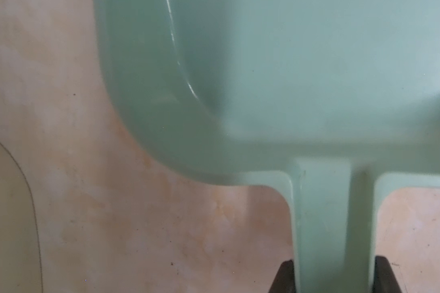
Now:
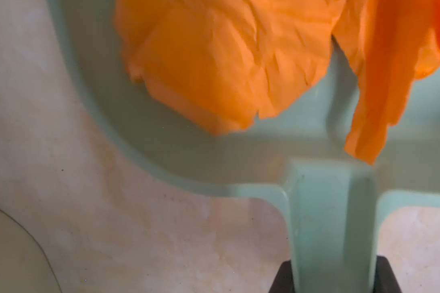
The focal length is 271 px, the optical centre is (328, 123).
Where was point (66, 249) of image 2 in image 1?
[56, 194]
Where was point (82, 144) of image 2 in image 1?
[99, 65]
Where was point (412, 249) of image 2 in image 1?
[420, 195]
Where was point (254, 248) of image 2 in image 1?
[254, 194]
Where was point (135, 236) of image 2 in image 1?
[132, 178]
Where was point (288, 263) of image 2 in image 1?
on the gripper
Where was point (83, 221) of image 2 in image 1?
[82, 158]
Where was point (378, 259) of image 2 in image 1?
on the gripper
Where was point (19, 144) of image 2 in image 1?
[38, 64]
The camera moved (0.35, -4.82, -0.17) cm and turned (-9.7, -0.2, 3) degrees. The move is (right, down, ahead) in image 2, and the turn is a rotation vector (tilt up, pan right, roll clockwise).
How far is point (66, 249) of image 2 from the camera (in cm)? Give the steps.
In image 1: (56, 194)
Lens distortion: small, but non-square pixels can throw off triangulation
Depth ≈ 15.3 cm
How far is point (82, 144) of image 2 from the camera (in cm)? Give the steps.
In image 1: (99, 65)
Lens distortion: small
Corrected for the turn = (99, 65) rotated by (9.7, 0.2, -3) degrees = (85, 28)
Parallax in y = 28 − 144 = -116 px
Pixels from centre = 28 − 123 = -95 px
Depth = (focal length × move down − pixels from centre × move ahead) / parallax = (271 × (-4.82) − (-95) × (-0.17)) / (-116) = (-1306.22 − 16.15) / (-116) = -1322.37 / (-116) = 11.4 cm
